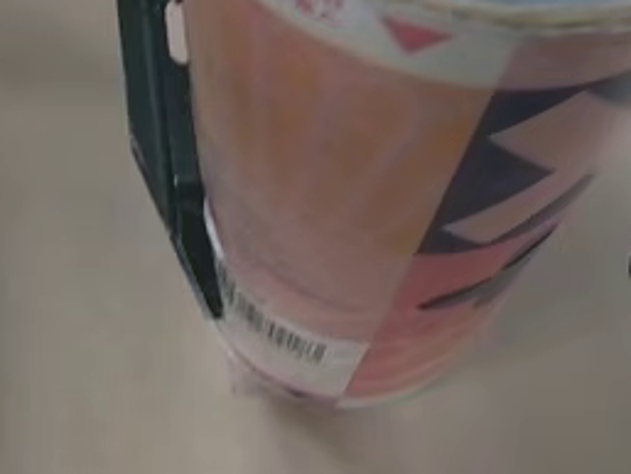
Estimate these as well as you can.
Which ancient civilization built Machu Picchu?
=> Machu Picchu was built by the Inca civilization.
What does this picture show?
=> It shows a blurry close-up of a colorful cylindrical container with a dark gripper-like part along its left side, against a plain beige-grey surface.
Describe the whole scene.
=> A round container with orange, pinkish-red, white and dark printed areas fills much of the view, seen at a tilt from above. A dark, angular part runs along its left side. The background is a plain, blurry beige-grey surface.
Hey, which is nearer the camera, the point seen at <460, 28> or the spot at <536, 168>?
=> The point seen at <460, 28>.
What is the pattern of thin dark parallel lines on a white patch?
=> A barcode
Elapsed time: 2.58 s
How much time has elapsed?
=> The elapsed time is 2.58 seconds.
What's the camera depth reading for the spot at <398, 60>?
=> ~10.1 centimetres.
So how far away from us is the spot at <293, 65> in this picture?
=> ~11.0 centimetres.
